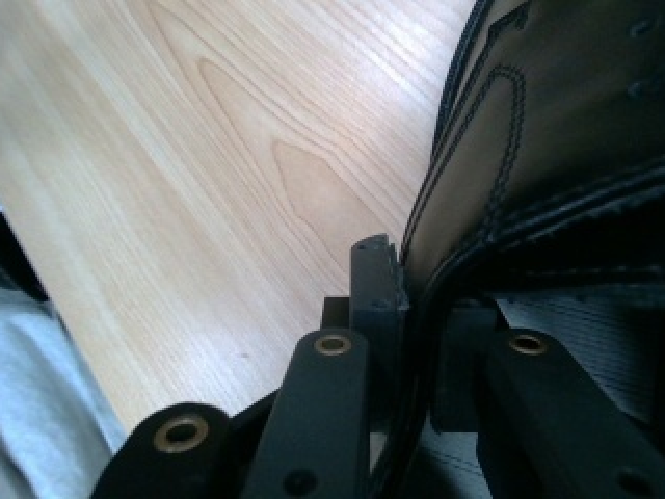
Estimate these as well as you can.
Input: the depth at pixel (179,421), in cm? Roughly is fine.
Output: ~6 centimetres.
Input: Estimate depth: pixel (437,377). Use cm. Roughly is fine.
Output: ~8 centimetres.
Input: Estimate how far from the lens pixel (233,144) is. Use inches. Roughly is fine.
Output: ~8 inches.
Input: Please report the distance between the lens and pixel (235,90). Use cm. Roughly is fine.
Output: ~20 centimetres.
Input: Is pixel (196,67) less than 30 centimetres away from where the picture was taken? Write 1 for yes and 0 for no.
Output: 1
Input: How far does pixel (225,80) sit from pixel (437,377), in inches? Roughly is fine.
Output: ~7 inches.
